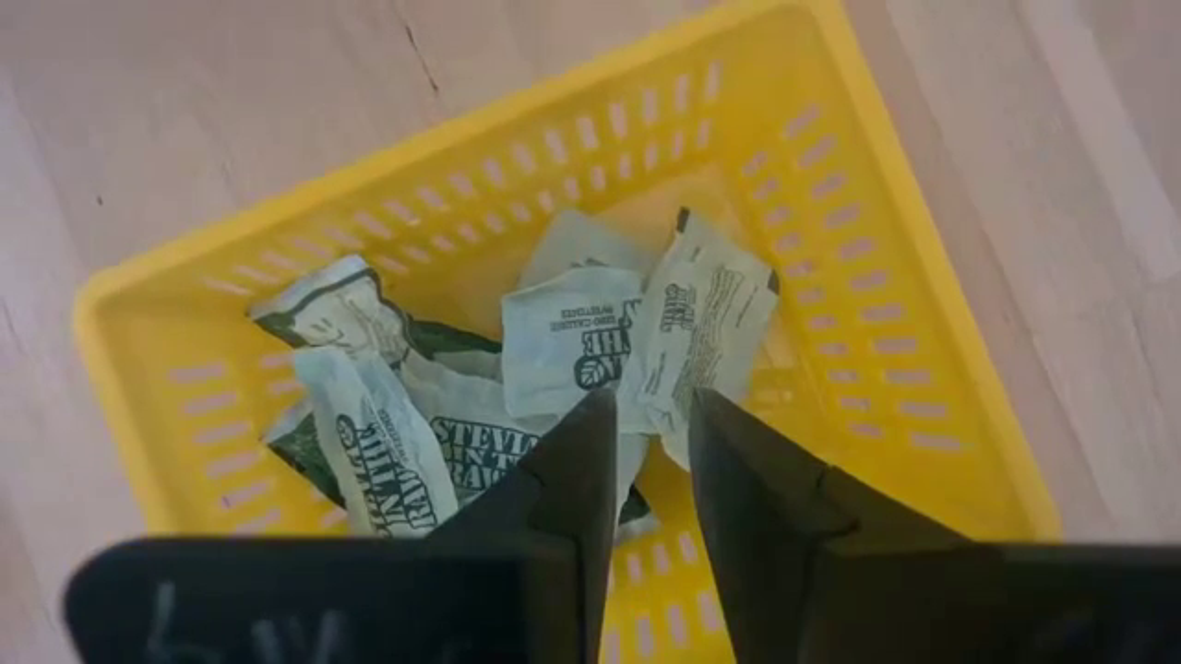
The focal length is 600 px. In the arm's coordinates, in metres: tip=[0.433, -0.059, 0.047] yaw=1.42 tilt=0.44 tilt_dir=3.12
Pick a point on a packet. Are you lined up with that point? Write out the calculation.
Packet: pixel (379, 445)
Where the gripper would land: (643, 421)
Gap right in the picture ≈ -0.059 m
Gap up in the picture ≈ -0.005 m
Picture right, in the arm's axes = (cos(yaw), sin(yaw)) = (cos(1.42), sin(1.42)) = (0.150, 0.989)
Picture up, in the arm's axes = (-sin(yaw), cos(yaw)) = (-0.989, 0.150)
Move = gap right × picture right + gap up × picture up = -0.059 × (0.150, 0.989) + (-0.005) × (-0.989, 0.150) = (-0.004, -0.059) m
New position = tip + move = (0.433, -0.059) + (-0.004, -0.059) = (0.429, -0.118) m
Distance to move = √((-0.004)² + (-0.059)²) = 0.059 m
Lined up (within 0.02 m)? 0.059 ≥ 0.02, so no
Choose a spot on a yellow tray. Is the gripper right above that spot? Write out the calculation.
Yellow tray: pixel (724, 120)
Where the gripper would land: (643, 421)
Gap right in the picture ≈ 0.018 m
Gap up in the picture ≈ 0.068 m
Picture right, in the arm's axes = (cos(yaw), sin(yaw)) = (cos(1.42), sin(1.42)) = (0.150, 0.989)
Picture up, in the arm's axes = (-sin(yaw), cos(yaw)) = (-0.989, 0.150)
Move = gap right × picture right + gap up × picture up = 0.018 × (0.150, 0.989) + 0.068 × (-0.989, 0.150) = (-0.065, 0.028) m
New position = tip + move = (0.433, -0.059) + (-0.065, 0.028) = (0.368, -0.031) m
Distance to move = √((-0.065)² + 0.028²) = 0.071 m
Lined up (within 0.02 m)? 0.071 ≥ 0.02, so no
